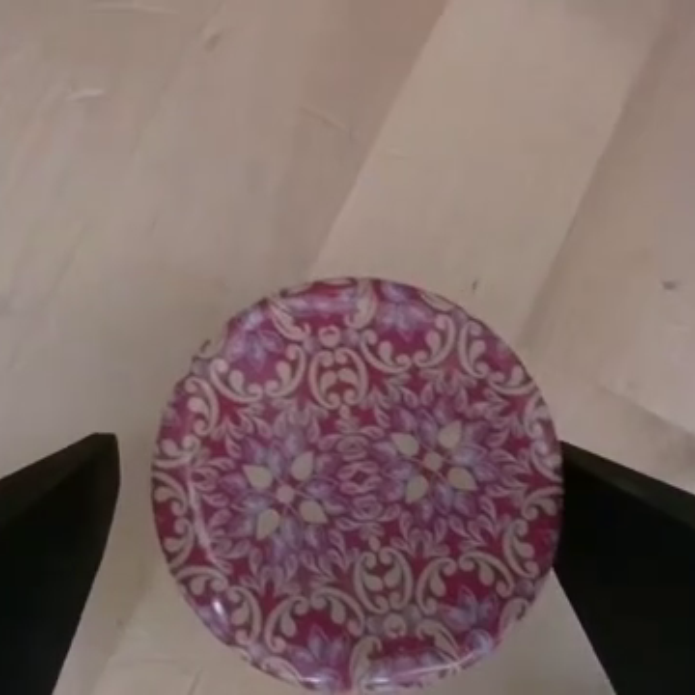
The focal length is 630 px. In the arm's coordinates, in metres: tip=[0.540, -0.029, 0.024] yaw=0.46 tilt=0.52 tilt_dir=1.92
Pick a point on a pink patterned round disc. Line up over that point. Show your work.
Pink patterned round disc: at (358, 460)
Going straight down, the gripper lands at: (320, 463)
Offset right in the picture ~ 0.001 m
Offset up in the picture ~ 0.000 m
Picture right, in the arm's axes = (cos(yaw), sin(yaw)) = (cos(0.46), sin(0.46)) = (0.896, 0.444)
Picture up, in the arm's axes = (-sin(yaw), cos(yaw)) = (-0.444, 0.896)
Move = offset right * picture right + offset up * picture up = 0.001 * (0.896, 0.444) + 0.000 * (-0.444, 0.896) = (0.001, 0.000) m
Goal = tip + move = (0.540, -0.029) + (0.001, 0.000) = (0.541, -0.029) m
Distance to move = sqrt(0.001**2 + 0.000**2) = 0.001 m
Lined up before the move (within 0.02 m)? 0.001 < 0.02, so yes
